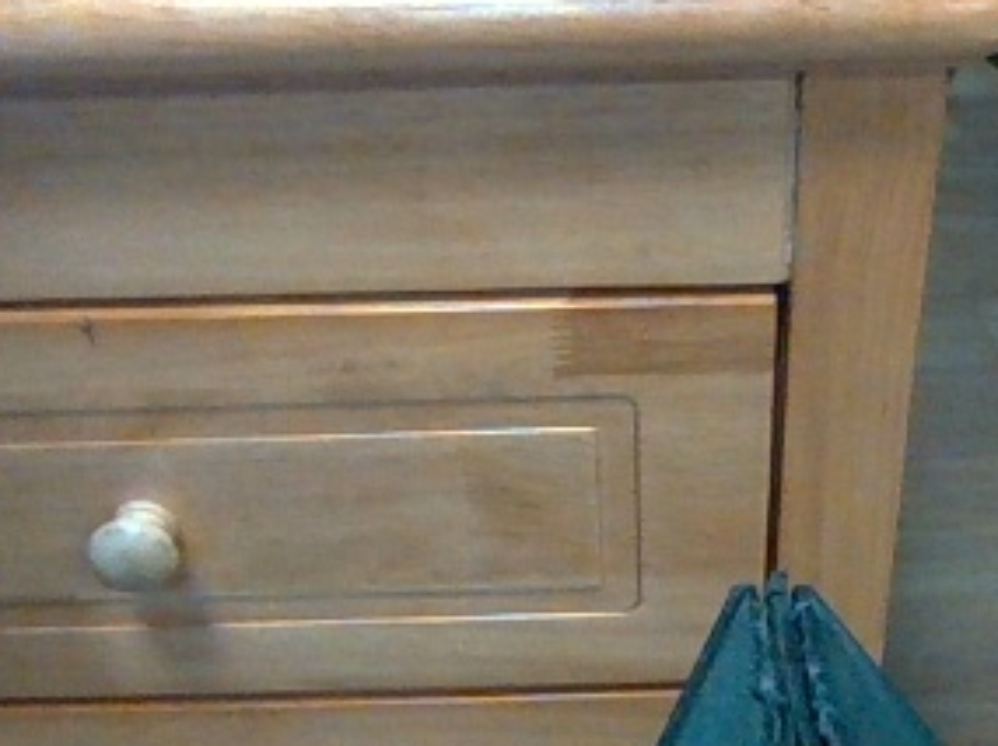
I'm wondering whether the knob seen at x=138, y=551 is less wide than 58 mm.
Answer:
Yes.
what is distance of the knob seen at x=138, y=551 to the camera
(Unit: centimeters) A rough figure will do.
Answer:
39 cm.
